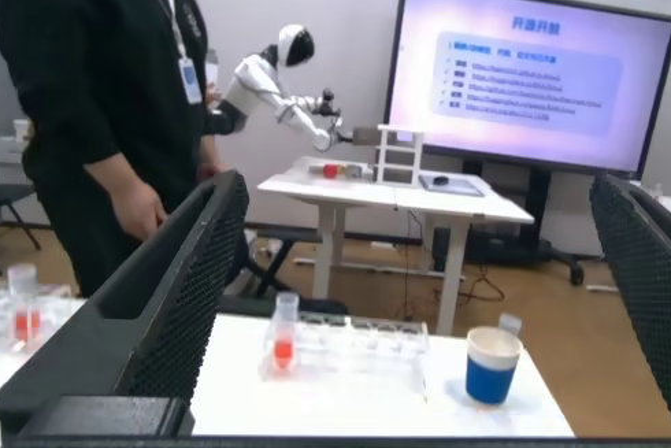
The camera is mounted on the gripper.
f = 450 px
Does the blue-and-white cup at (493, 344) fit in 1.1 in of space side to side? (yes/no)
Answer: no
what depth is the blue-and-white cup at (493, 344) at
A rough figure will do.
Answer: 25 in
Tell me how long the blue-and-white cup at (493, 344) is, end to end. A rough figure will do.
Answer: 4 in
